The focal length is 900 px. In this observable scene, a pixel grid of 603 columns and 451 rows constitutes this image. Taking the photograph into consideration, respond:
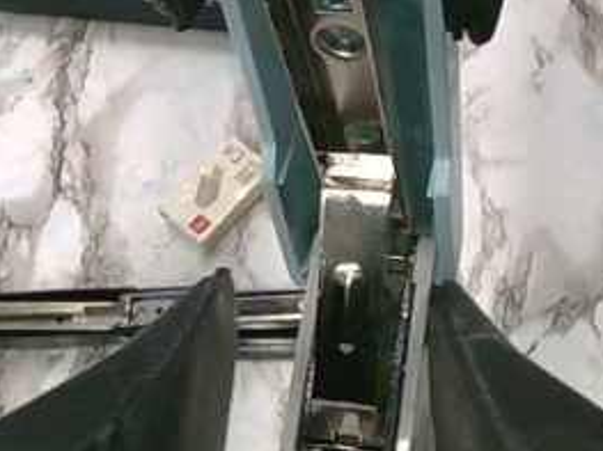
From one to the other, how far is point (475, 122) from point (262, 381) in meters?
0.172

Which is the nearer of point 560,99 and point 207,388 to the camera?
point 207,388

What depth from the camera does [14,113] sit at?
50.7cm

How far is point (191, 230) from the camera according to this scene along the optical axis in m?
0.445

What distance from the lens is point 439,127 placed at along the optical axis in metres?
0.125

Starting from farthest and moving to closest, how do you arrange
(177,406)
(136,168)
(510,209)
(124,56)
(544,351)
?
(124,56) > (136,168) > (510,209) > (544,351) > (177,406)

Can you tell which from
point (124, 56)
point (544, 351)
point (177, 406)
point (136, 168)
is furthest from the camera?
point (124, 56)

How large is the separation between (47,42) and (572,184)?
30.6cm

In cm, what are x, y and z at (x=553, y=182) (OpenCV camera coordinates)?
(12.7, -2.2, 44.5)

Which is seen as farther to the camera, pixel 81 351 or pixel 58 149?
pixel 58 149

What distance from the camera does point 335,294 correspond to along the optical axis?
0.142 m

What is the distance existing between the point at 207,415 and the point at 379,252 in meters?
0.037

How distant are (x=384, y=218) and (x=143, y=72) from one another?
39.4 centimetres

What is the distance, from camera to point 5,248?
18.67 inches

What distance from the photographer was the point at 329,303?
0.466ft

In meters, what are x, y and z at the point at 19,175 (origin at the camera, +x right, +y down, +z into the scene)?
(-0.150, -0.027, 0.491)

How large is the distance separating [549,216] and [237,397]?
175mm

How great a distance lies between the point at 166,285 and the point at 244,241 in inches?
1.73

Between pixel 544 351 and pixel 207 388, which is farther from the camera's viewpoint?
pixel 544 351

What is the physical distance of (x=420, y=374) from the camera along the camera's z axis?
14.5 centimetres

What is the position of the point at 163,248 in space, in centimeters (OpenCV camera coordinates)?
(-6.9, 1.1, 46.1)

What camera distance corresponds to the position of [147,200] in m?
0.474

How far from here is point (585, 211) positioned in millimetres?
437
